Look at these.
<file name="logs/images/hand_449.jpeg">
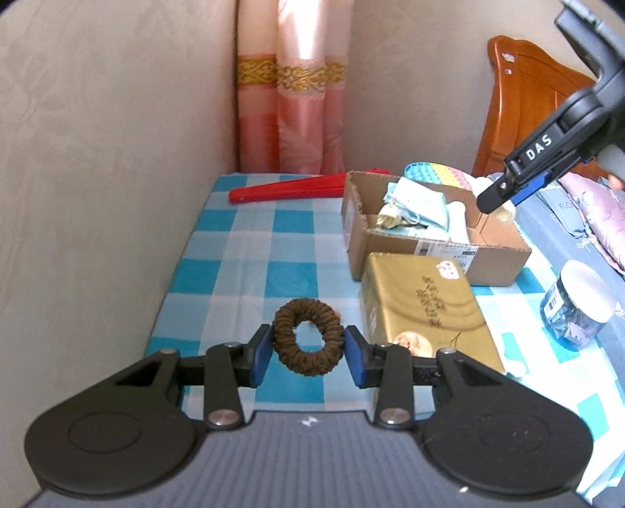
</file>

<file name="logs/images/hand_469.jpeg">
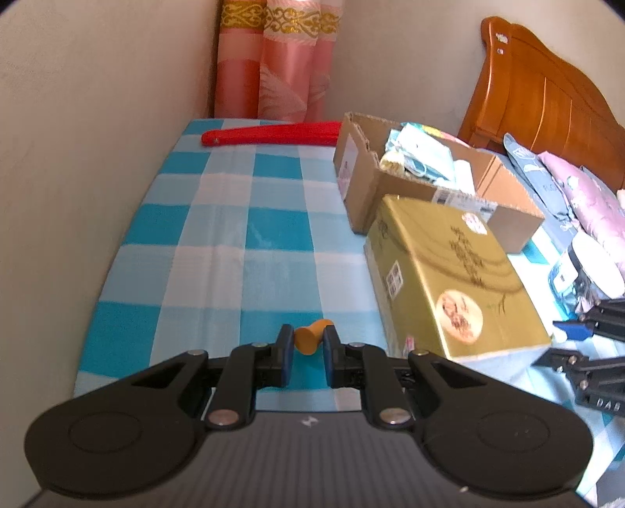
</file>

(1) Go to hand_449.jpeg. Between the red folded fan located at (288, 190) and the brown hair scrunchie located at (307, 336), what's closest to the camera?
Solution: brown hair scrunchie
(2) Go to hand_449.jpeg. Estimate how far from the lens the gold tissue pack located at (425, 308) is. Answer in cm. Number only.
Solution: 21.4
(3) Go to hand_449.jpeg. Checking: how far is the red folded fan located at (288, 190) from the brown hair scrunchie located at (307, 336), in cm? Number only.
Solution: 26.0
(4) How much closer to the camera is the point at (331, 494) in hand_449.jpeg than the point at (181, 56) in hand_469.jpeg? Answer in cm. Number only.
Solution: 24.7
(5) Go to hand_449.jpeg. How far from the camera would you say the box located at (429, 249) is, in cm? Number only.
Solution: 28.3
